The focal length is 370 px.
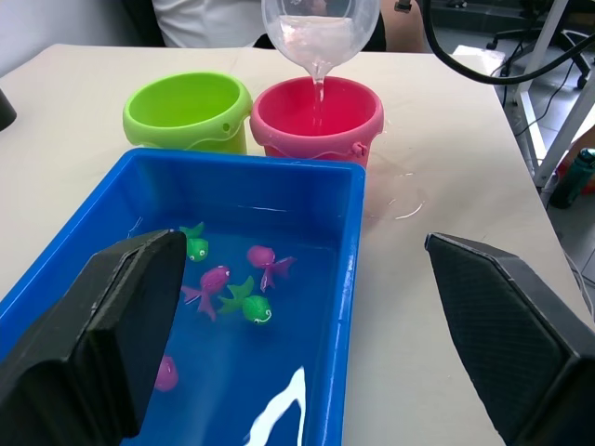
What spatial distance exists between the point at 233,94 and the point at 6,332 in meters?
0.268

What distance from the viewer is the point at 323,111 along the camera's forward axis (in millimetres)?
374

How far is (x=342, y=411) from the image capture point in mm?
157

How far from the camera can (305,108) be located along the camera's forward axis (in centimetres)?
37.3

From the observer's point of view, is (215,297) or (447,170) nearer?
(215,297)

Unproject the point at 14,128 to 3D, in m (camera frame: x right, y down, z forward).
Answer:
(-0.396, -0.134, 0.502)

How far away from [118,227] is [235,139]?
4.88 inches

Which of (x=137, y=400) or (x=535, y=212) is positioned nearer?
(x=137, y=400)

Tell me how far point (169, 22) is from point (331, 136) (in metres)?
0.818

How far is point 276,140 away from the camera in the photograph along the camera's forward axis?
0.296 metres

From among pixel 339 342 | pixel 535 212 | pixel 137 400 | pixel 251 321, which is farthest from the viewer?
pixel 535 212

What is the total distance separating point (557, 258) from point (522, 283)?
0.970 feet

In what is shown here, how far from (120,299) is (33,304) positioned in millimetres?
203

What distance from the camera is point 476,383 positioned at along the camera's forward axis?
0.247 ft

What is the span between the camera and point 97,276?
0.212 feet

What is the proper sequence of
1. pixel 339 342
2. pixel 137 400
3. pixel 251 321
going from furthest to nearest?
pixel 251 321, pixel 339 342, pixel 137 400

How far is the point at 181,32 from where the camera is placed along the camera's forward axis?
0.909 meters

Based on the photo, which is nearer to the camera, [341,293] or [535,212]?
[341,293]

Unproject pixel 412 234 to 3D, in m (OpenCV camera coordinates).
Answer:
(0.101, 0.009, 0.323)

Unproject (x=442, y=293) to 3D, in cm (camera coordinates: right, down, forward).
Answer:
(3.7, 1.7, 9.2)

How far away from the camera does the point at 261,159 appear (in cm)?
28.9

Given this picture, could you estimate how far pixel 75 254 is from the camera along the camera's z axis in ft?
0.801
